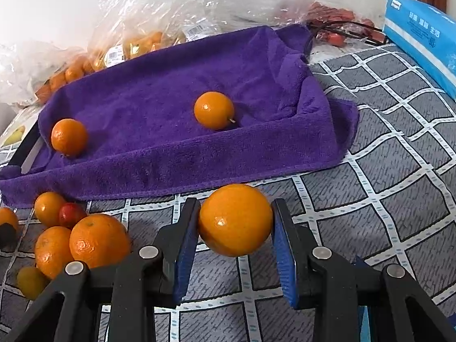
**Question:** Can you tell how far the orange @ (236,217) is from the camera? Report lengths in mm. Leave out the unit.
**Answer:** 97

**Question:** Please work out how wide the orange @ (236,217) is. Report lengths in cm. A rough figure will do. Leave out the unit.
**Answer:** 3

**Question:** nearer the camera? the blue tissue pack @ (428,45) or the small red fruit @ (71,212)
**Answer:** small red fruit

